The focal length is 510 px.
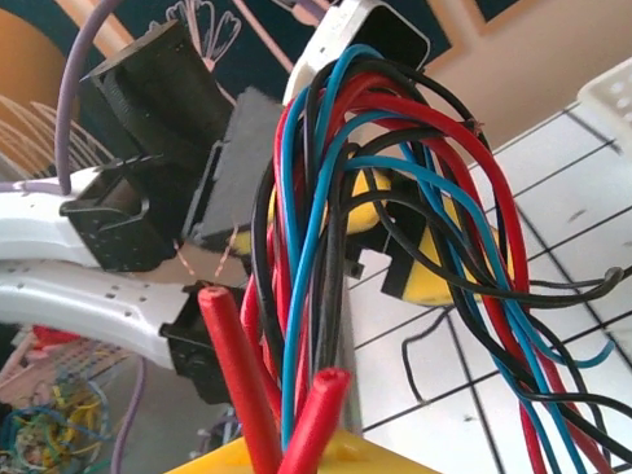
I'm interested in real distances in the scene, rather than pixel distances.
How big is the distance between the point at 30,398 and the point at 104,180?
550 mm

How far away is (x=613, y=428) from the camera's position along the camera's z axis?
0.310 meters

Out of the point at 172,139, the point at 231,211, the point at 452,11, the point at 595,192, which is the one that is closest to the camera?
the point at 231,211

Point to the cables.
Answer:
(391, 174)

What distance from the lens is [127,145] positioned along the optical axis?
0.296m

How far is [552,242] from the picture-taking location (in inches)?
17.93

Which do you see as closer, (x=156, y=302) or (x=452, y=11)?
(x=156, y=302)

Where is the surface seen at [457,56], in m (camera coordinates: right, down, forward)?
(0.172, -0.219, 0.646)

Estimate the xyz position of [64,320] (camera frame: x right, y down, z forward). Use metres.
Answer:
(-0.223, 0.074, 0.436)

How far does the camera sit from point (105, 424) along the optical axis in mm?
692

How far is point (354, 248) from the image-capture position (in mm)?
277

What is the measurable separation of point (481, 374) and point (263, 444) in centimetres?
36.9

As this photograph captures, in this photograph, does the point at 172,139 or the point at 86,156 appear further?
the point at 86,156

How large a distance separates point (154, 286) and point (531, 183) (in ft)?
1.263

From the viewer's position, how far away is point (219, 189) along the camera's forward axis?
18.4cm

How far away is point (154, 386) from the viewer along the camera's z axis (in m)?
0.701

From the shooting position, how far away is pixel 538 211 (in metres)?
0.496

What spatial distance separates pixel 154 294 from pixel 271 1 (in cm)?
37.8
